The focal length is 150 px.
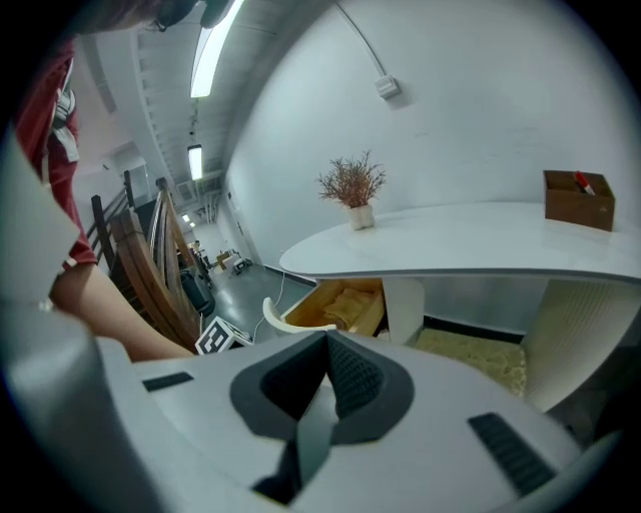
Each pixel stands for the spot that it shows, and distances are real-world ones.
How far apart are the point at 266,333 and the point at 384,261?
135.9 cm

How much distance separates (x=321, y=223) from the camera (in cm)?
120.3

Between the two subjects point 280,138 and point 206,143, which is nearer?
point 280,138

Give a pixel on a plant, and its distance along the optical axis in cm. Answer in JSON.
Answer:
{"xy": [353, 190], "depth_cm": 49.2}

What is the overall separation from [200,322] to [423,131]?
2561 mm

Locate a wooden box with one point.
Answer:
(579, 199)

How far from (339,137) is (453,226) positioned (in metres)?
0.795

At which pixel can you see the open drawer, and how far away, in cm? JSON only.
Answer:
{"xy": [335, 307], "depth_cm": 51.8}

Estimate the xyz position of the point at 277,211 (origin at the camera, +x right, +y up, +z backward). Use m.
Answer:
(-0.550, 0.482, -1.645)

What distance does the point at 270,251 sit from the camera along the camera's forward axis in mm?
2384

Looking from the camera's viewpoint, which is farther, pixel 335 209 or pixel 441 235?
pixel 335 209

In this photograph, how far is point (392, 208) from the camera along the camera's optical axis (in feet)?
2.417

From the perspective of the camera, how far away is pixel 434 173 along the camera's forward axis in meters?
0.519

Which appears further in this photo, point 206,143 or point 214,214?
point 214,214

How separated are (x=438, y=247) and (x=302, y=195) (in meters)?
1.156

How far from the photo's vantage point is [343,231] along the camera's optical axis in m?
0.599

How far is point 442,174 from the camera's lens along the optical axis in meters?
0.497

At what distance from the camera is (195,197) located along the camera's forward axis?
10.771 ft

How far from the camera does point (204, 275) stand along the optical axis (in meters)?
3.033

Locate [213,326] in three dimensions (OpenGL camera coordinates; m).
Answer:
(-0.185, -0.119, -0.201)
